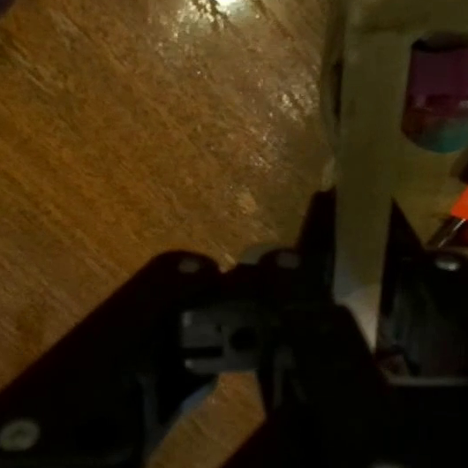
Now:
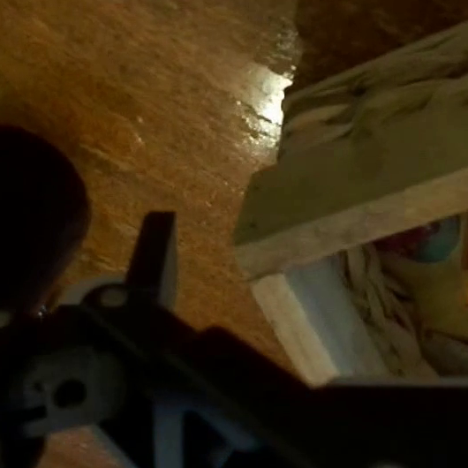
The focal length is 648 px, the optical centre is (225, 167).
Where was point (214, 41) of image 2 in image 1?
out of view
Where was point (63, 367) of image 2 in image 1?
on the gripper
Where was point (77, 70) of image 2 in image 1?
out of view
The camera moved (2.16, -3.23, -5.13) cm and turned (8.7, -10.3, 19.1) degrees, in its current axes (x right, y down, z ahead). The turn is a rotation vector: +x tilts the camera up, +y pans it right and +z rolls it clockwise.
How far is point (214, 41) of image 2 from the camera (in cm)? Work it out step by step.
Match in image 1: out of view, so can't triangulate
Depth by eye ≈ 26.6 cm
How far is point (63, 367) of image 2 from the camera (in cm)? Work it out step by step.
Match in image 1: it moves with the camera, so can't triangulate
Depth by eye ≈ 11.2 cm
